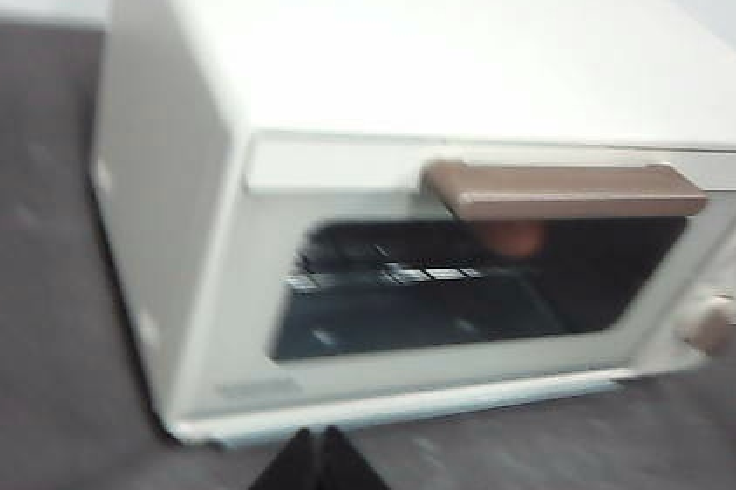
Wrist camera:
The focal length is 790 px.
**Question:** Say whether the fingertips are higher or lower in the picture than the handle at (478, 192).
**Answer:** lower

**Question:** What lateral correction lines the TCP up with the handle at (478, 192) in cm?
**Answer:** 5.9 centimeters to the right

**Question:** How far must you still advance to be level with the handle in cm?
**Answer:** 18.6 centimeters

